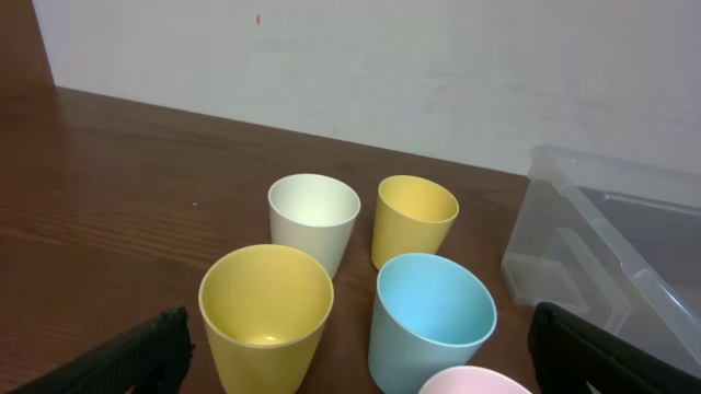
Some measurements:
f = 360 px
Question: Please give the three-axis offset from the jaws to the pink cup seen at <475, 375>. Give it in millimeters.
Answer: 71 to the right / 109 down / 66 forward

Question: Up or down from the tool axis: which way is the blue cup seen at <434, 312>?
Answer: down

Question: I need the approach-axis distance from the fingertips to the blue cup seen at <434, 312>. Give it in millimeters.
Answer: 135

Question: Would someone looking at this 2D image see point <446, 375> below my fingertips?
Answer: yes

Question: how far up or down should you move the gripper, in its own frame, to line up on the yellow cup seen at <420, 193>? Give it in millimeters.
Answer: 80 down

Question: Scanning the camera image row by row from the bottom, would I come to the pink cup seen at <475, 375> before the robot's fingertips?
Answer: yes

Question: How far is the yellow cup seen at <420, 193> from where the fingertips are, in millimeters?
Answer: 271

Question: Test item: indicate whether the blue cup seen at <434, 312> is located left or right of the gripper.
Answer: right

